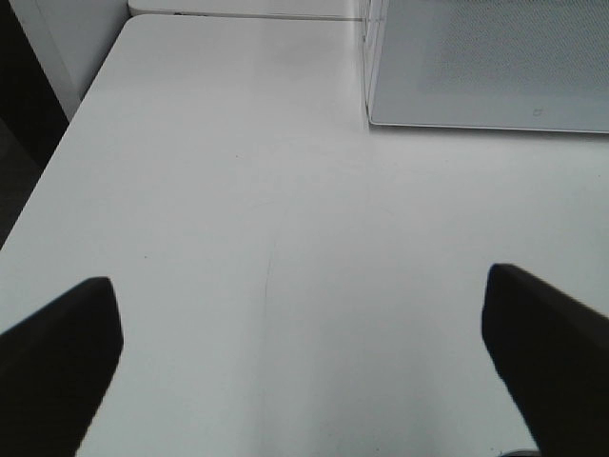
Relative to the camera, point x=554, y=298 sits at a depth of 0.099 meters.
The camera is separated from point x=385, y=147 by 0.532 meters.
Weighing point x=385, y=182 against point x=146, y=358 for camera distance, the nearer is point x=146, y=358.
